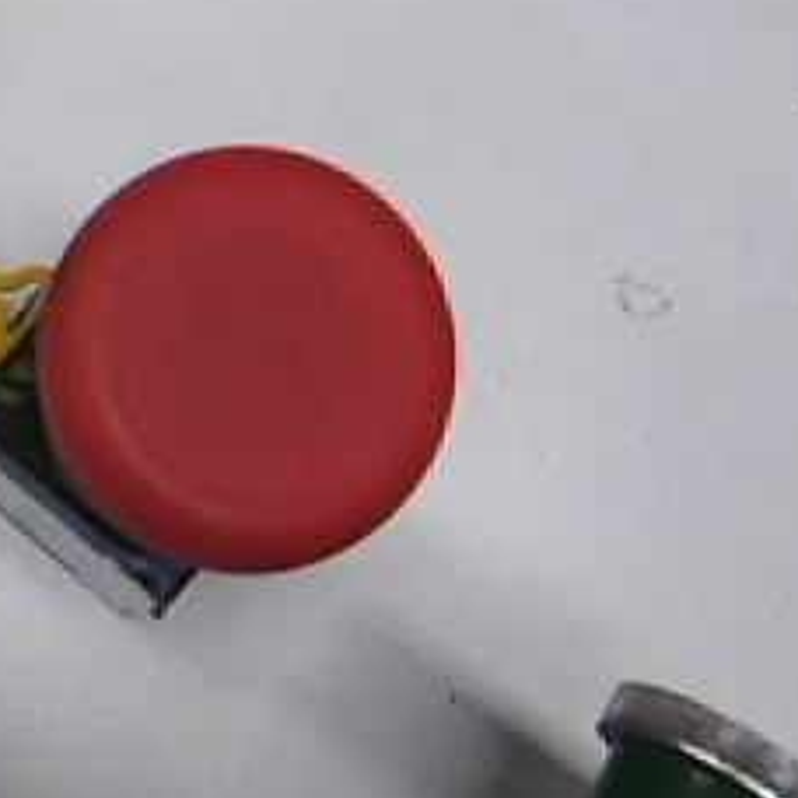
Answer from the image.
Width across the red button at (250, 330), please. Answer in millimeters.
38 mm
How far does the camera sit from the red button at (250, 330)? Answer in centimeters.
15.3 cm
